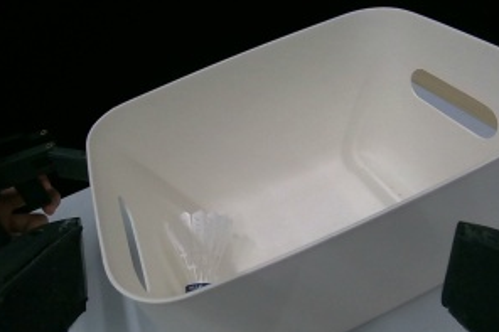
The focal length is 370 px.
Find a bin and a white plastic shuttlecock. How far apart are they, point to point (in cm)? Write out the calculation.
Bin: at (359, 135), depth ≈ 36.9 cm
White plastic shuttlecock: at (199, 236), depth ≈ 34.5 cm
Difference across the image ≈ 18.8 cm
Depth difference = 36.9 − 34.5 = 2.4 cm
Total distance = √(difference across the image² + depth difference²) = √(18.8² + 2.4²) = 19.0 cm
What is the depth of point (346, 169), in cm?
37.2
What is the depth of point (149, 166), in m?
0.314
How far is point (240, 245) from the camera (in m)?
0.344
